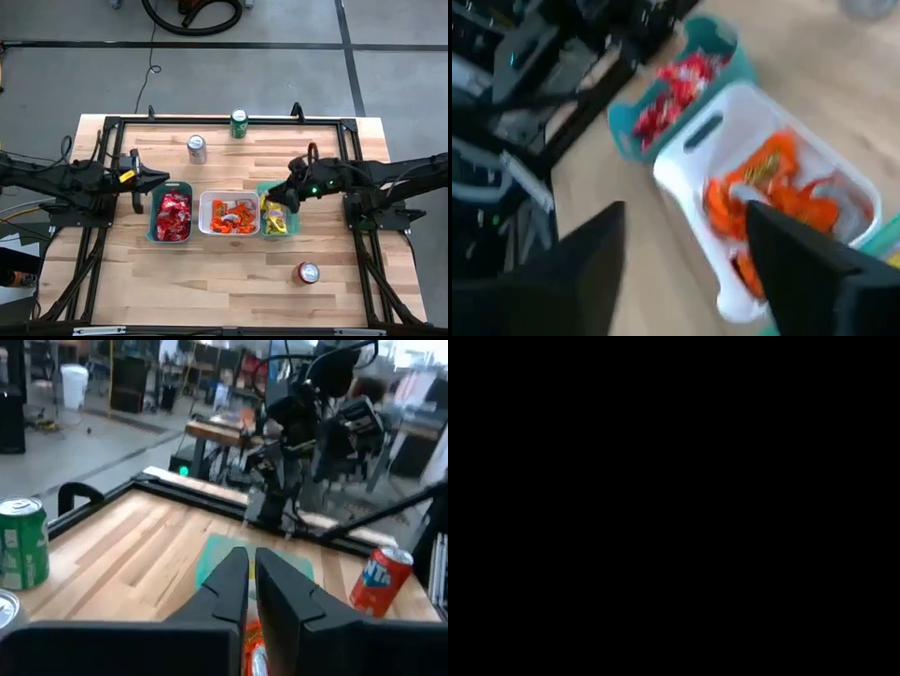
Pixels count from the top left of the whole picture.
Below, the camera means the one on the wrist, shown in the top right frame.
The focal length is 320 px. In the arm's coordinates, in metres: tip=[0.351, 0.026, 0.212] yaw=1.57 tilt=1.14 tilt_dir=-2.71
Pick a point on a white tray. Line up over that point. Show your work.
White tray: pixel (704, 130)
Where the gripper would land: (868, 306)
Gap right in the image ≈ -0.090 m
Gap up in the image ≈ 0.185 m
Image right, in the arm's axes = (cos(yaw), sin(yaw)) = (cos(1.57), sin(1.57)) = (0.001, 1.000)
Image up, in the arm's axes = (-sin(yaw), cos(yaw)) = (-1.000, 0.001)
Move = gap right · image right + gap up · image up = -0.090 · (0.001, 1.000) + 0.185 · (-1.000, 0.001) = (-0.185, -0.090) m
Target = tip + move = (0.351, 0.026) + (-0.185, -0.090) = (0.166, -0.064) m
Distance to move = √((-0.185)² + (-0.090)²) = 0.206 m
Lined up already (within 0.02 m)? 0.206 ≥ 0.02, so no
